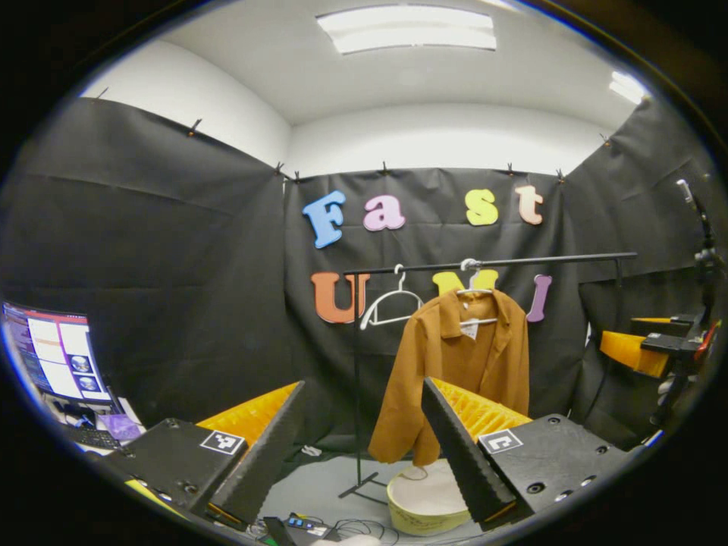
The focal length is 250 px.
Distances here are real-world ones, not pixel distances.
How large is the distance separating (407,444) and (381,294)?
81.1cm

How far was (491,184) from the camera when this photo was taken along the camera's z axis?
3.833 feet

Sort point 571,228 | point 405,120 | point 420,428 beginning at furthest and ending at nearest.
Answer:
point 405,120
point 571,228
point 420,428

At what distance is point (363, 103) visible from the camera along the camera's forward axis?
182.8cm

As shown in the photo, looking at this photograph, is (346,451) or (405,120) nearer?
(346,451)

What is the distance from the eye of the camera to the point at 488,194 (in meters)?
1.158

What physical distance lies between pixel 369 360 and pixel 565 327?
3.501ft

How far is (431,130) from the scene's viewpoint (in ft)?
5.416

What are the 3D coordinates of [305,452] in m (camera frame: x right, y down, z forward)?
(-0.360, 1.212, 1.054)

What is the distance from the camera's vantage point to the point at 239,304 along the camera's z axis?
3.180 ft

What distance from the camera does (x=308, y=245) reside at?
1303mm

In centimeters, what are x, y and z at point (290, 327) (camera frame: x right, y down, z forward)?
(-40.0, 32.9, 125.3)

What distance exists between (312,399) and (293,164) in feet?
6.813

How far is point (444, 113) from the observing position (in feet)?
5.428

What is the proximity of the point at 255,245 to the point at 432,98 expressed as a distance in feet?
7.067

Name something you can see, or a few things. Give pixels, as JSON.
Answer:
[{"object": "grey floor", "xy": [313, 489]}, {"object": "lit monitor", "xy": [59, 353]}, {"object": "white hanger", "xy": [470, 289]}]

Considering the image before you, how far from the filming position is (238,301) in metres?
0.967

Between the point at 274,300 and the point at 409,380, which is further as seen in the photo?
the point at 274,300
